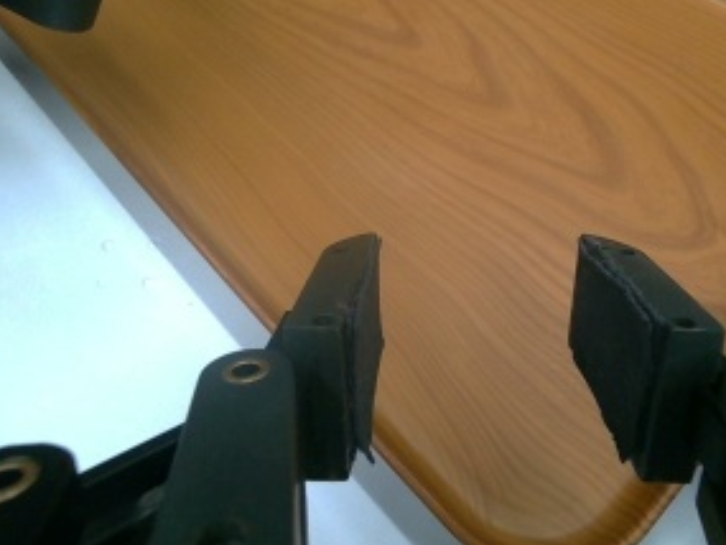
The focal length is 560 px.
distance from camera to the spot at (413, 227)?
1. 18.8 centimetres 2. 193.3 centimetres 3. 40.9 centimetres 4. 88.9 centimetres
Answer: 1. 18.8 centimetres
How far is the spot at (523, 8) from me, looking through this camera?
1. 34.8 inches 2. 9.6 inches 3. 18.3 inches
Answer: 2. 9.6 inches
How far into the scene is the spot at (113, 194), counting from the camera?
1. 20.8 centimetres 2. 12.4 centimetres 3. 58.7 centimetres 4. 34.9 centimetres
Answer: 1. 20.8 centimetres
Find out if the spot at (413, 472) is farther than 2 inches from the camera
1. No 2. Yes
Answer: 2. Yes
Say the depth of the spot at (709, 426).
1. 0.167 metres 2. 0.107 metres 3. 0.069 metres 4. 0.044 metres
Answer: 3. 0.069 metres
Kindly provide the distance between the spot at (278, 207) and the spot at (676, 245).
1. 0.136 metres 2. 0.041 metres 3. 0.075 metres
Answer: 1. 0.136 metres
